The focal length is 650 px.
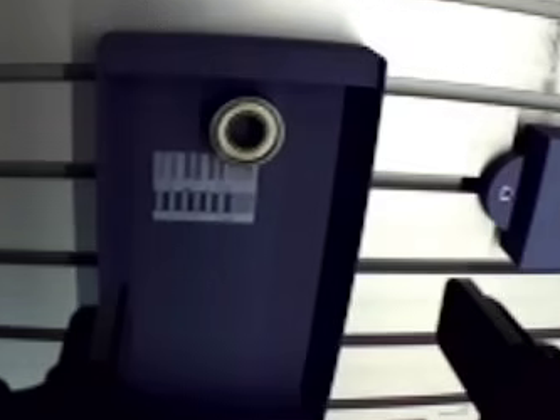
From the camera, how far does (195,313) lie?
0.341 meters

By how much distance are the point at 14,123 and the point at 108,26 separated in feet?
0.219

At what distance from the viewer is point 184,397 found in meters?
0.359

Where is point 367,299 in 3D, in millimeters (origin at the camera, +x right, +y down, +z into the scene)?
(50, 50, 363)

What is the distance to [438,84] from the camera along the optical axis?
0.321 meters

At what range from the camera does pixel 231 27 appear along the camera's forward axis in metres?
0.290

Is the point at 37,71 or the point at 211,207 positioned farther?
the point at 211,207

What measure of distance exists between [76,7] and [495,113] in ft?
0.709

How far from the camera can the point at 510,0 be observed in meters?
0.309

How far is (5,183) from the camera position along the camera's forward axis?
0.303 meters

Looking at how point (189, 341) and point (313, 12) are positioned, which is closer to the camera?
point (313, 12)

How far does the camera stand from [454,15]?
30.2cm

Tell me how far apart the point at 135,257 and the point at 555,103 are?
0.245m

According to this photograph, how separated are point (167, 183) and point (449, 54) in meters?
0.155

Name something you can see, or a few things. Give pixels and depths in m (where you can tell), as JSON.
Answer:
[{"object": "white barcode label", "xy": [206, 185], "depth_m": 0.312}, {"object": "small metal ring bearing", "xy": [248, 130]}, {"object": "dark blue rectangular tray", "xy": [222, 306], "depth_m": 0.342}]

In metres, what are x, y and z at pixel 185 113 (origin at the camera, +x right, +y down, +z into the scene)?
(-0.043, -0.045, 0.296)

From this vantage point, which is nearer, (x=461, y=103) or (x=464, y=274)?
(x=461, y=103)

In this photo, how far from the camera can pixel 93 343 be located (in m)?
0.131
